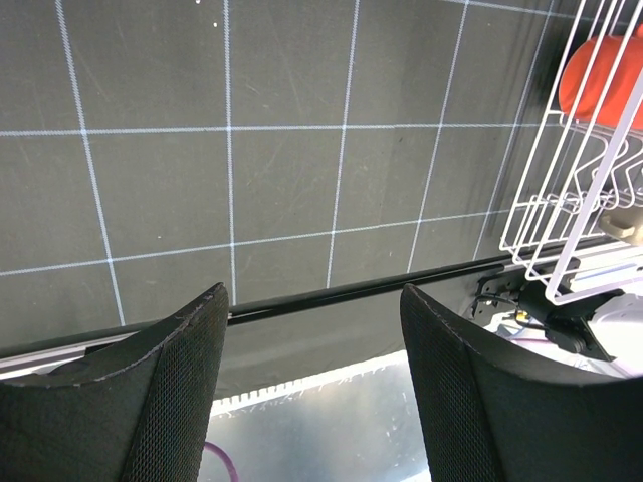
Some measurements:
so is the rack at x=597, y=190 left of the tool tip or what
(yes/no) no
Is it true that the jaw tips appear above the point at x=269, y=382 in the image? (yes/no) yes
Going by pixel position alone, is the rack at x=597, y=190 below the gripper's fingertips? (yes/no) no
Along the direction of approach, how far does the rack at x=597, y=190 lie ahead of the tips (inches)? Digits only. 7.4
